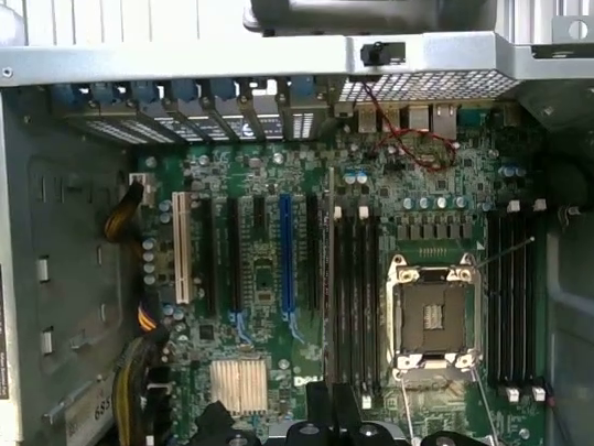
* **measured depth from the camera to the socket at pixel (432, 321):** 34.9 cm
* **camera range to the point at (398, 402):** 35.1 cm
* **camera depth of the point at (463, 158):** 34.7 cm
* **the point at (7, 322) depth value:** 19.9 cm
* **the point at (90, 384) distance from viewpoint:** 26.9 cm
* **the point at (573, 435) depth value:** 31.8 cm
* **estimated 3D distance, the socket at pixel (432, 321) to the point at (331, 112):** 18.4 cm
